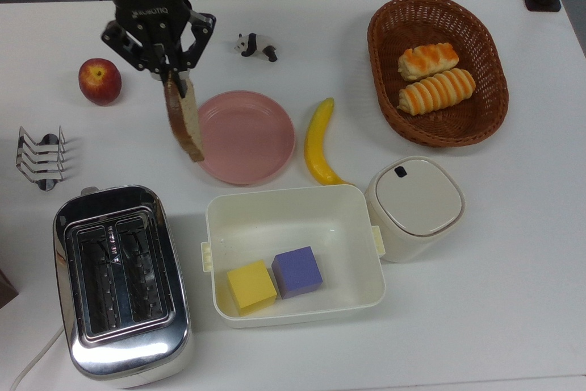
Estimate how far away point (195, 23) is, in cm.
54.5
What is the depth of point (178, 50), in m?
0.572
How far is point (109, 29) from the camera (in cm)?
56.4
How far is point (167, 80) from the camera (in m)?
0.608
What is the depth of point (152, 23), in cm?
54.5
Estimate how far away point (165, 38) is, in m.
0.551
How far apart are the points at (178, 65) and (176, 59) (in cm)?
0.7
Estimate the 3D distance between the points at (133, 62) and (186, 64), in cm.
6.3
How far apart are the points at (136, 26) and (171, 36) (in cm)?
3.8
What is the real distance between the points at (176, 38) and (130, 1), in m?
0.070
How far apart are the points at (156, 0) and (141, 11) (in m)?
0.019
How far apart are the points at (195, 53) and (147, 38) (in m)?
0.054
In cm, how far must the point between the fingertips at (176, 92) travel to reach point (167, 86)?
2.0
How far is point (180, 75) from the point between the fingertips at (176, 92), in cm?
3.3
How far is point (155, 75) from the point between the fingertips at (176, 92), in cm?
3.7
